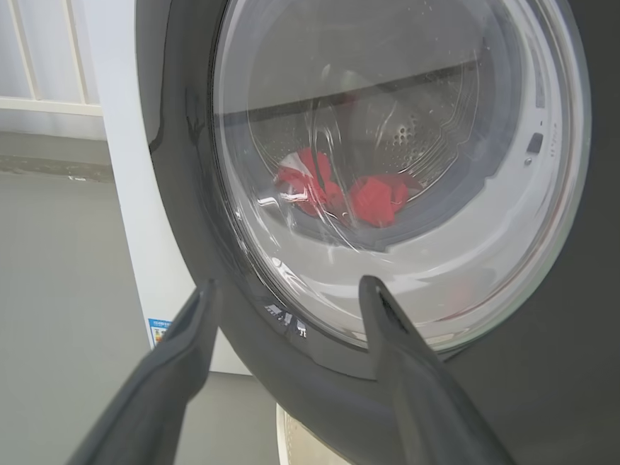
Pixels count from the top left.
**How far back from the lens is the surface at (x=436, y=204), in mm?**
420 millimetres

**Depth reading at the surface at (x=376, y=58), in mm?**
360 millimetres

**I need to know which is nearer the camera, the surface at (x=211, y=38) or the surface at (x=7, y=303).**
the surface at (x=211, y=38)

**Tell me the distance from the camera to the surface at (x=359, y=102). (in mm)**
397 millimetres

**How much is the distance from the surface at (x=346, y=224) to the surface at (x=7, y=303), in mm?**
672 millimetres

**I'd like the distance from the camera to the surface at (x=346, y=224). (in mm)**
452 millimetres

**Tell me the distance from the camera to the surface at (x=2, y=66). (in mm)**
978 millimetres

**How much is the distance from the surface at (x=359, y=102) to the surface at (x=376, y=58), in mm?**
52 millimetres

